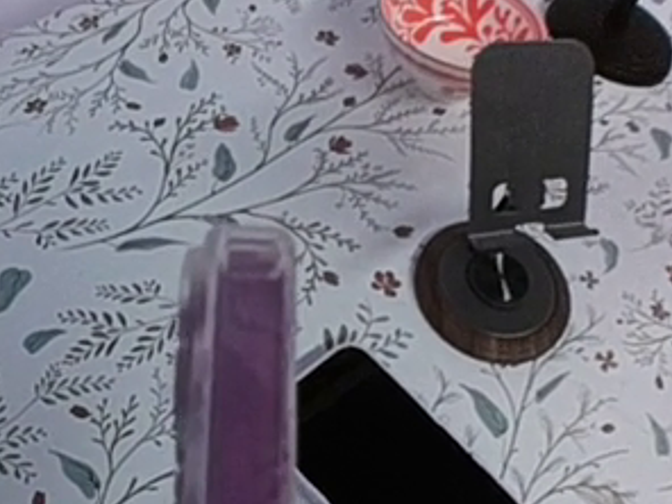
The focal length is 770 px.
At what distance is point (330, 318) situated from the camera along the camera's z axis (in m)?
0.417

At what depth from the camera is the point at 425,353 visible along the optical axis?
413 mm

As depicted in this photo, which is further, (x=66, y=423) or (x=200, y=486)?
(x=66, y=423)

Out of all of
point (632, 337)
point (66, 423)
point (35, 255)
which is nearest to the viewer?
point (66, 423)

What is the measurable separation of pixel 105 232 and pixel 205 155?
8.2cm

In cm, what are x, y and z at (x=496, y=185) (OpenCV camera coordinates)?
(7.8, -3.3, 37.4)

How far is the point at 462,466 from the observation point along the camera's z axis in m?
0.365

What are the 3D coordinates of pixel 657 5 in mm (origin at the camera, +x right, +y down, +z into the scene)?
(301, -229, 658)

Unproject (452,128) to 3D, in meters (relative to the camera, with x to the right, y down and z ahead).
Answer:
(0.079, -0.083, 0.517)

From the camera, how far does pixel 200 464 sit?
0.227ft

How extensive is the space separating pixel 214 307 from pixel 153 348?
329 mm

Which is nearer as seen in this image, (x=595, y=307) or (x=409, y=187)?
(x=595, y=307)

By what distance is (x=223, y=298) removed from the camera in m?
0.077

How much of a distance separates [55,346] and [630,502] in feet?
1.036

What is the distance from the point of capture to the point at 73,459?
13.77 inches

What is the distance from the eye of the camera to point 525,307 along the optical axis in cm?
42.7

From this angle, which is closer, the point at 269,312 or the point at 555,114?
the point at 269,312

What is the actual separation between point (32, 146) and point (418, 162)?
0.245 m

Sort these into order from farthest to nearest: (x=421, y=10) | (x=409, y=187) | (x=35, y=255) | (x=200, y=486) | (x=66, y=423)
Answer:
(x=421, y=10)
(x=409, y=187)
(x=35, y=255)
(x=66, y=423)
(x=200, y=486)

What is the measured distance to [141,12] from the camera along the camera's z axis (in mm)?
547

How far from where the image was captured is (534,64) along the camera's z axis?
0.354 metres

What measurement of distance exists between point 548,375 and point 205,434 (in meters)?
0.373

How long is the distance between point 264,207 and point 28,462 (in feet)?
0.653
